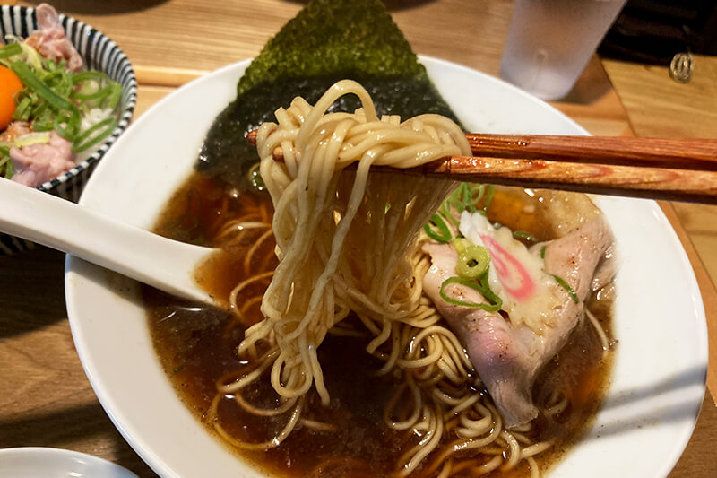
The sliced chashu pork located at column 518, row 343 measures 7.5 centimeters across.
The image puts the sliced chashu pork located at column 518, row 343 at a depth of 25.2 centimeters.
